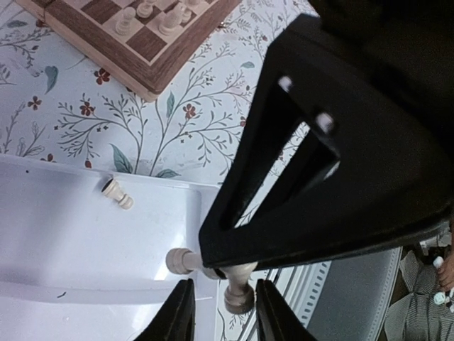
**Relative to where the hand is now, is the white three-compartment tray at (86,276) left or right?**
left

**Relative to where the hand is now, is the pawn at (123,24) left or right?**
left

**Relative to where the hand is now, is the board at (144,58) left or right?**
left

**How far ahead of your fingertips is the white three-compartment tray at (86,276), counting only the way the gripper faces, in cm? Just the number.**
4.8

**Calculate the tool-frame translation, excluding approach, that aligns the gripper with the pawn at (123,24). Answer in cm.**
9.4 left, 12.6 up

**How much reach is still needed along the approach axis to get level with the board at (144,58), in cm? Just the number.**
15.7

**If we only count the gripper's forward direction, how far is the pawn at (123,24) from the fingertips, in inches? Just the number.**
6.2

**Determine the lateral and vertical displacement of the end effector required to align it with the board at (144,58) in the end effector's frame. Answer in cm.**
7.4 left, 9.1 up

